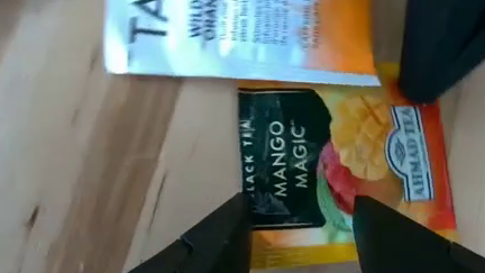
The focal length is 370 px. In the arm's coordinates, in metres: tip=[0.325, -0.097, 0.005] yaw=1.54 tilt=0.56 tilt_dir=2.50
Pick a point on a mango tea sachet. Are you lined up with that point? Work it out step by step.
Mango tea sachet: at (347, 164)
Going straight down, the gripper lands at: (309, 214)
Offset right in the picture ≈ 0.014 m
Offset up in the picture ≈ 0.015 m
Picture right, in the arm's axes = (cos(yaw), sin(yaw)) = (cos(1.54), sin(1.54)) = (0.031, 1.000)
Picture up, in the arm's axes = (-sin(yaw), cos(yaw)) = (-1.000, 0.031)
Move = offset right * picture right + offset up * picture up = 0.014 * (0.031, 1.000) + 0.015 * (-1.000, 0.031) = (-0.015, 0.014) m
Target = tip + move = (0.325, -0.097) + (-0.015, 0.014) = (0.310, -0.083) m
Length of the move = sqrt((-0.015)^2 + 0.014^2) = 0.021 m
Lined up (within 0.02 m)? 0.021 >= 0.02, so no
